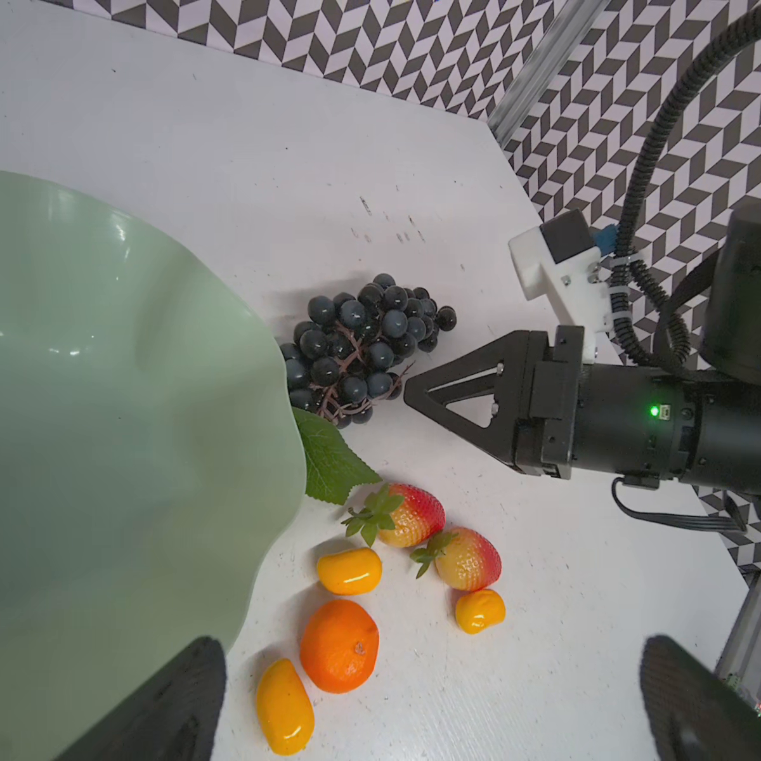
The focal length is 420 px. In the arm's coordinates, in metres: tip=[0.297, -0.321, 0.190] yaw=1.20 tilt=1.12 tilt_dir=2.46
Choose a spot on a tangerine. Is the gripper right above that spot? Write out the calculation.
Tangerine: at (338, 645)
Spot straight below the gripper: (235, 667)
Offset right in the picture ≈ 0.042 m
Offset up in the picture ≈ 0.009 m
Picture right, in the arm's axes = (cos(yaw), sin(yaw)) = (cos(1.20), sin(1.20)) = (0.362, 0.932)
Picture up, in the arm's axes = (-sin(yaw), cos(yaw)) = (-0.932, 0.362)
Move = offset right × picture right + offset up × picture up = 0.042 × (0.362, 0.932) + 0.009 × (-0.932, 0.362) = (0.007, 0.042) m
Goal = tip + move = (0.297, -0.321) + (0.007, 0.042) = (0.304, -0.279) m
Length of the move = √(0.007² + 0.042²) = 0.043 m
Lined up (within 0.02 m)? 0.043 ≥ 0.02, so no
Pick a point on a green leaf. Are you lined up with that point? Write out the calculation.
Green leaf: at (333, 461)
Spot straight below the gripper: (235, 667)
Offset right in the picture ≈ 0.030 m
Offset up in the picture ≈ 0.099 m
Picture right, in the arm's axes = (cos(yaw), sin(yaw)) = (cos(1.20), sin(1.20)) = (0.362, 0.932)
Picture up, in the arm's axes = (-sin(yaw), cos(yaw)) = (-0.932, 0.362)
Move = offset right × picture right + offset up × picture up = 0.030 × (0.362, 0.932) + 0.099 × (-0.932, 0.362) = (-0.081, 0.064) m
Goal = tip + move = (0.297, -0.321) + (-0.081, 0.064) = (0.216, -0.257) m
Length of the move = √((-0.081)² + 0.064²) = 0.103 m
Lined up (within 0.02 m)? 0.103 ≥ 0.02, so no
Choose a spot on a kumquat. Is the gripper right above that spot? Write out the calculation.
Kumquat: at (285, 704)
Spot straight below the gripper: (235, 667)
Offset right in the picture ≈ 0.022 m
Offset up in the picture ≈ -0.014 m
Picture right, in the arm's axes = (cos(yaw), sin(yaw)) = (cos(1.20), sin(1.20)) = (0.362, 0.932)
Picture up, in the arm's axes = (-sin(yaw), cos(yaw)) = (-0.932, 0.362)
Move = offset right × picture right + offset up × picture up = 0.022 × (0.362, 0.932) + (-0.014) × (-0.932, 0.362) = (0.021, 0.015) m
Goal = tip + move = (0.297, -0.321) + (0.021, 0.015) = (0.318, -0.306) m
Length of the move = √(0.021² + 0.015²) = 0.026 m
Lined up (within 0.02 m)? 0.026 ≥ 0.02, so no
